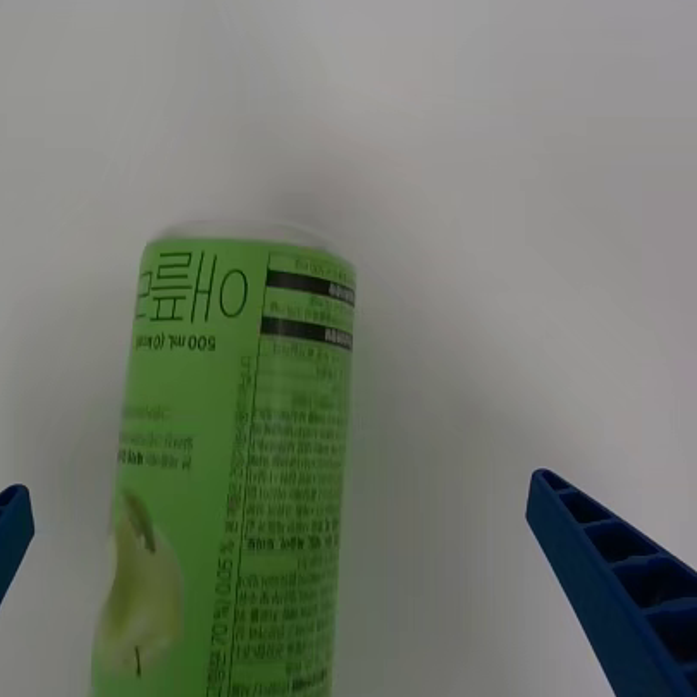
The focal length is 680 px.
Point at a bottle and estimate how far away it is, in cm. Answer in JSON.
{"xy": [226, 525], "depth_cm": 15.9}
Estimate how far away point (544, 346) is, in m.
0.217
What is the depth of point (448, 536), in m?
0.209
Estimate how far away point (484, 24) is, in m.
0.247
